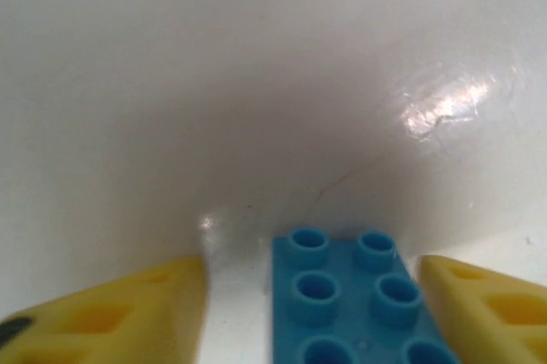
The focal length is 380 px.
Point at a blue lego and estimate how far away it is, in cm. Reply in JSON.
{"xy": [347, 313], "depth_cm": 7.0}
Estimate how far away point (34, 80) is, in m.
0.074
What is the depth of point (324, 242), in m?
0.084
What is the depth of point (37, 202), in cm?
8.3
